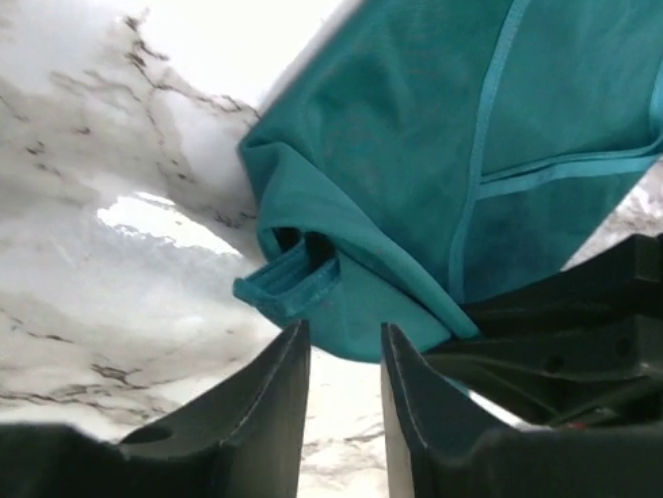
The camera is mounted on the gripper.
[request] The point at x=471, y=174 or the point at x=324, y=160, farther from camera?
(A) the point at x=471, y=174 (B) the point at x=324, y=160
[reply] (A)
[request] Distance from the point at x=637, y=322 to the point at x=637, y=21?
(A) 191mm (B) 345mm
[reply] (A)
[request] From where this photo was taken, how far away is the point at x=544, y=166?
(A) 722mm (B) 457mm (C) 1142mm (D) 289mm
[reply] (D)
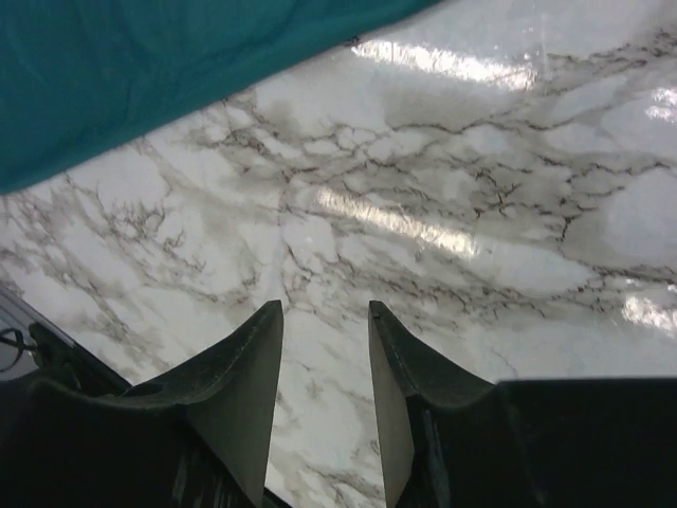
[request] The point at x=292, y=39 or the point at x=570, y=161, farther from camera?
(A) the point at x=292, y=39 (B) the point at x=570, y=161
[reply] (A)
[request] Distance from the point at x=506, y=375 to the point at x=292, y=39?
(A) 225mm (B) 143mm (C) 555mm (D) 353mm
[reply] (A)
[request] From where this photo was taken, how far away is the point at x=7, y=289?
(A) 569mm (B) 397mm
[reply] (A)
